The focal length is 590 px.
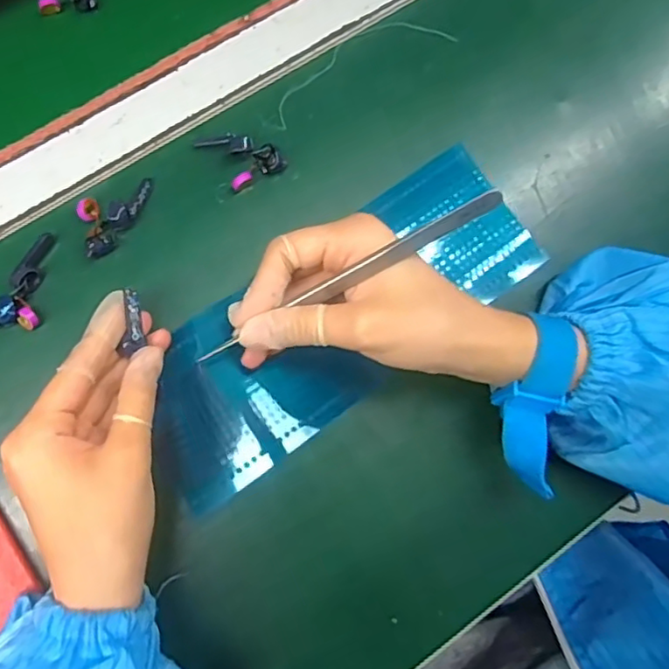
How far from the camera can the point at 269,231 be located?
13.03 inches

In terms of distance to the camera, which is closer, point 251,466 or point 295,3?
point 251,466

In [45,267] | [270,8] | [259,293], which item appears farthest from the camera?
[270,8]

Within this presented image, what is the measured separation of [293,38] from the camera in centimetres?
35.0

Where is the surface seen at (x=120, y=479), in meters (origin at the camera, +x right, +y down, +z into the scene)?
(-0.090, 0.059, 0.242)

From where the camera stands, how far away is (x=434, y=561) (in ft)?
1.058

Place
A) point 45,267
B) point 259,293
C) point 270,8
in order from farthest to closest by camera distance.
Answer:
1. point 270,8
2. point 45,267
3. point 259,293

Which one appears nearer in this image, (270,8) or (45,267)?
(45,267)

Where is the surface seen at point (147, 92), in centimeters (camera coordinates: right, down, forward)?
(-11.2, -14.5, 32.8)

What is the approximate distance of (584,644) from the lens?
0.331 metres

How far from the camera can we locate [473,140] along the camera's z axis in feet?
1.172

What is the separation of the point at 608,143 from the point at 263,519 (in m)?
0.296

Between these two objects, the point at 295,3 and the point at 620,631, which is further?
the point at 295,3

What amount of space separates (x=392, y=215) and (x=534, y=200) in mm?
85

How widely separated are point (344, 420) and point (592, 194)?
0.647ft

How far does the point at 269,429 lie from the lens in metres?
0.325

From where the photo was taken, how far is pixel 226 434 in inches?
12.52

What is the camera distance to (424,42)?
0.365 metres

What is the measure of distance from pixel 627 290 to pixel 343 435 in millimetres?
154

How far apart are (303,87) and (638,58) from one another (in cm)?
20.9

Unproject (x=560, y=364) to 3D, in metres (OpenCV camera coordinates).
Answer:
(0.097, 0.011, 0.286)

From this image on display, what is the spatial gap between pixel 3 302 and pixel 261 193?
153mm

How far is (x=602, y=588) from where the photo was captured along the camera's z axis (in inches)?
13.83
